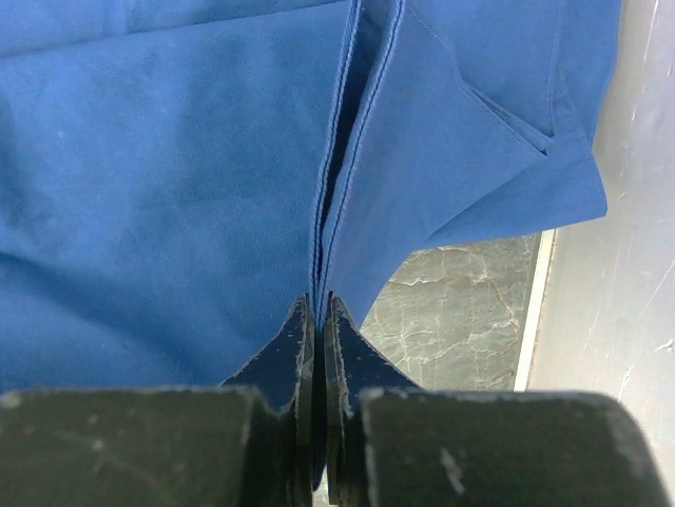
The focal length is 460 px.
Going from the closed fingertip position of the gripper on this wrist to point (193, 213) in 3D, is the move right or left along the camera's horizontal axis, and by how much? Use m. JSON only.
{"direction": "left", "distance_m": 0.070}

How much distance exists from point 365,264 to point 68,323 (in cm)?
16.1

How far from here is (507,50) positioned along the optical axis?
251 mm

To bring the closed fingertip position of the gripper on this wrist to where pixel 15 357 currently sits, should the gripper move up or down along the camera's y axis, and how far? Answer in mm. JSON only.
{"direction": "down", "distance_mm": 38}

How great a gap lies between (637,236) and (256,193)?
219mm

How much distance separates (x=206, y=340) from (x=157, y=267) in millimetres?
48

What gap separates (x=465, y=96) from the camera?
24.4 cm

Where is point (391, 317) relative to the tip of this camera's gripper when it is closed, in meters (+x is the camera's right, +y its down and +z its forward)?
(0.038, 0.021, 0.127)

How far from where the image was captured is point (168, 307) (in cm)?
24.5

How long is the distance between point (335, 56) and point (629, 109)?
18.4 cm

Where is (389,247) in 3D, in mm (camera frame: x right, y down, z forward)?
(25, -3, 225)

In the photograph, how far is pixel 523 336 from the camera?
29.8cm

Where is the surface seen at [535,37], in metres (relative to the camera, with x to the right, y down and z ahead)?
(0.109, -0.119, 0.253)

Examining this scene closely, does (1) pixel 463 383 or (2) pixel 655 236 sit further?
(1) pixel 463 383

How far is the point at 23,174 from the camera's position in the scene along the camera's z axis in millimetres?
221

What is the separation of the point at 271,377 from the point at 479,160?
0.673 ft

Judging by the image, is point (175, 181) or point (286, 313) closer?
point (175, 181)

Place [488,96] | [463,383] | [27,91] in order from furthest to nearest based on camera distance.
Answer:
[463,383] → [488,96] → [27,91]

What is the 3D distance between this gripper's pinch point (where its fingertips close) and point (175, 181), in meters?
0.124

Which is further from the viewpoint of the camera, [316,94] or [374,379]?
[316,94]

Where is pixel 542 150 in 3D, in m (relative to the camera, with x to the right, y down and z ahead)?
(0.116, -0.058, 0.261)

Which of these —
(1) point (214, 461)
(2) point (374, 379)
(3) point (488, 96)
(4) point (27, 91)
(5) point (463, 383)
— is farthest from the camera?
(5) point (463, 383)

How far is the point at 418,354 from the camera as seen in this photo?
0.284m

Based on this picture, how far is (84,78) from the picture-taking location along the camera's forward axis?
0.215 metres

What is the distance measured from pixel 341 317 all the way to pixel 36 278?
0.630ft

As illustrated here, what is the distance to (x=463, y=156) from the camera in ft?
0.811

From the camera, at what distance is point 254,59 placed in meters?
0.224
